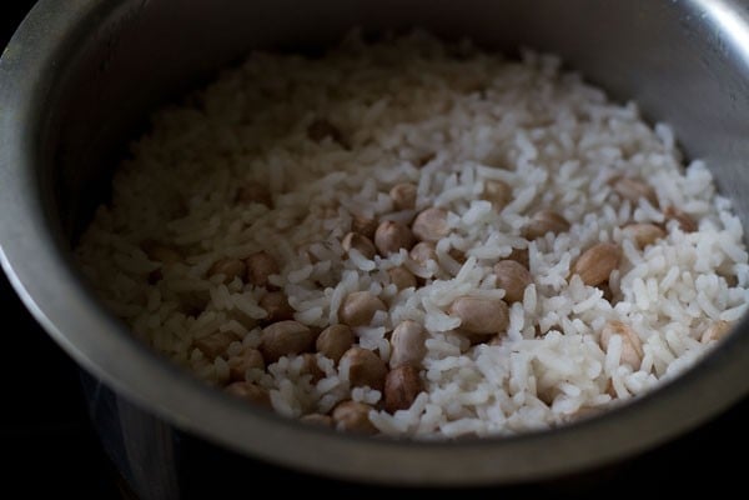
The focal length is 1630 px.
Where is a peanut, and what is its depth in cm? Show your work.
Location: (481, 315)
Edges: (450, 308), (508, 321)
Size in the image = √((508 − 450)² + (321 − 308)²) = 59 px
Real size ≈ 1.4 cm
Depth = focal length × real size ÷ size in the image = 1630 × 1.4 ÷ 59 = 38.7 cm
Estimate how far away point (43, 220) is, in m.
0.340
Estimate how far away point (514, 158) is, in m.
0.426
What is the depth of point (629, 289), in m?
0.391
